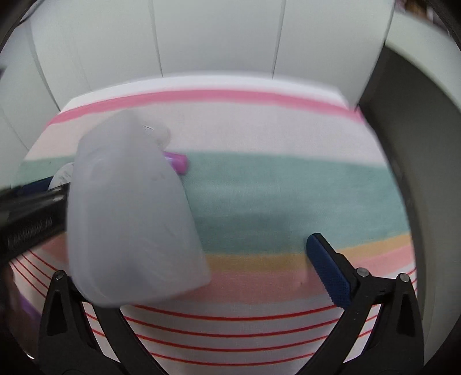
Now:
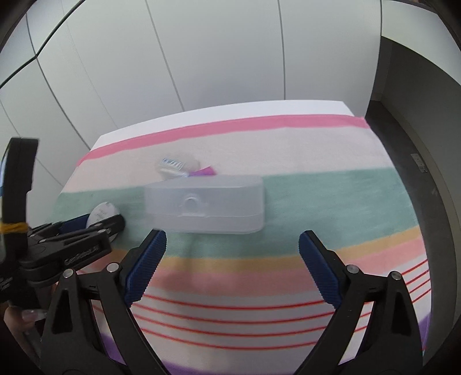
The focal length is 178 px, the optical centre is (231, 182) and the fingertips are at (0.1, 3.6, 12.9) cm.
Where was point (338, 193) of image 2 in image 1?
[331, 186]
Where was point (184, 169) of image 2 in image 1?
[152, 137]
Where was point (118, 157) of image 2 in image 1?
[84, 120]
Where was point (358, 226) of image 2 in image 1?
[354, 225]
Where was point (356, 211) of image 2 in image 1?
[351, 209]
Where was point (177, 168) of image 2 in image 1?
[145, 135]
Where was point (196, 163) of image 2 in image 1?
[166, 132]
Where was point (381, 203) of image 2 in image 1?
[376, 203]
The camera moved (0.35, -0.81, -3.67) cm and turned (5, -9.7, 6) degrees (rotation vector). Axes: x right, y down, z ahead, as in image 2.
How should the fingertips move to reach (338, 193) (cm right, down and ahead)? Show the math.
Match in image 1: (331, 186)
Lens distortion: large, but it mostly cancels out here
Corrected for the turn = (331, 186) rotated by (-5, 9.7, -6) degrees = (376, 190)
Parallax in x = 376 - 338 = 38 px
Pixels from centre = 376 - 231 = 145 px
Depth = (focal length * move right - pixels from centre * move ahead) / parallax = (178 * 0.35 - 145 * (-3.67)) / 38 = (62.3 - (-532.15)) / 38 = 594.45 / 38 = 15.6 cm
Right of the camera ≈ 10.7 cm
Down from the camera ≈ 1.2 cm
From the fingertips = (right, down, depth) - fingertips = (10.7, 1.2, 15.6) - (0.1, 3.6, 12.9) = (10.6, -2.4, 2.7) cm
Between the fingers? no
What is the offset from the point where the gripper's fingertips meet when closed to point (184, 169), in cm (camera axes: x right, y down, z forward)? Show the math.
Match in image 1: (152, 137)
Lens distortion: small
Corrected for the turn = (152, 137) rotated by (-5, 9.7, -6) degrees = (184, 162)
Parallax in y = 162 - 169 = -7 px, too small to triangulate
Depth by eye ≈ 20.8 cm
Right of the camera = (x - centre x) * depth / focal length = (184 - 231) * 20.8 / 178 = -5.5 cm
Down from the camera = (y - centre y) * depth / focal length = (169 - 182) * 20.8 / 178 = -1.5 cm
From the fingertips = (right, down, depth) - fingertips = (-5.5, -1.5, 20.8) - (0.1, 3.6, 12.9) = (-5.6, -5.1, 7.9) cm
Between the fingers? no
